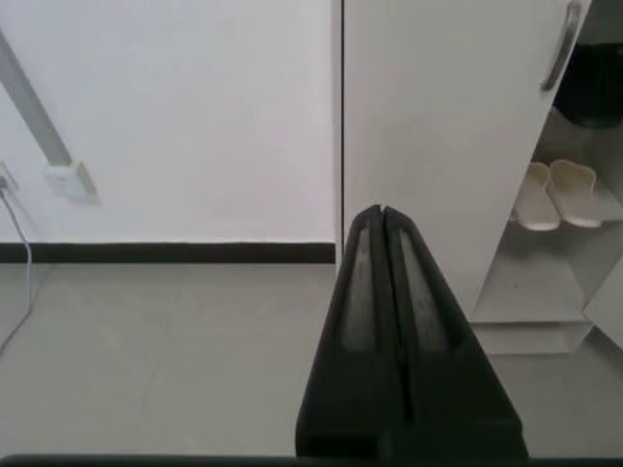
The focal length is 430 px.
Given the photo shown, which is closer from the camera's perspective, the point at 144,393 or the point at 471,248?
the point at 471,248

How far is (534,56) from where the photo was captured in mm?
426

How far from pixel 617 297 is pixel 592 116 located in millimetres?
373

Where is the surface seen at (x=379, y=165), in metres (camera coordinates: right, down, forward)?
(0.085, -0.085, 0.527)

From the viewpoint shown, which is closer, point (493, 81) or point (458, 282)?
point (493, 81)

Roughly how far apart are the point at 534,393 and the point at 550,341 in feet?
0.379

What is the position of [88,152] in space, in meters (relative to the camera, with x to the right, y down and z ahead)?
(-0.439, -0.161, 0.887)

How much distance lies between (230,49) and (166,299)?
58.1 cm

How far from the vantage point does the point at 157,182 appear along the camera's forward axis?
3.049ft

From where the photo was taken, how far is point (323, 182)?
0.886m

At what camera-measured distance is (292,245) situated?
3.380 ft

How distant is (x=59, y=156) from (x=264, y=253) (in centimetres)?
46.2

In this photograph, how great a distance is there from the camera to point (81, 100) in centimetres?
80.9

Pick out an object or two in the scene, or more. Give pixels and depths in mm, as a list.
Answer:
- closed door [447,143]: 503 mm

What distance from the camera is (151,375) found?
35.39 inches

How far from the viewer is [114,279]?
3.517 feet

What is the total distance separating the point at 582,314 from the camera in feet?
2.542

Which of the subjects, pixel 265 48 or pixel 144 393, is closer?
pixel 265 48
